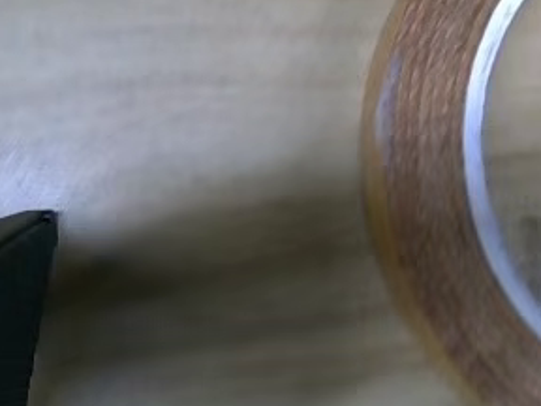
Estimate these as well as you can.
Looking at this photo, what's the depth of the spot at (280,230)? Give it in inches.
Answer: 4.3
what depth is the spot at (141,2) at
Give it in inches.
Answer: 4.2
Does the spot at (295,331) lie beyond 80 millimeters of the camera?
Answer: Yes
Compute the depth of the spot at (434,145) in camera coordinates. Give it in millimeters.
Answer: 110
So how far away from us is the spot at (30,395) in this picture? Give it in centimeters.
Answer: 10.1
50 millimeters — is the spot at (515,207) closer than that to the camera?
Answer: No
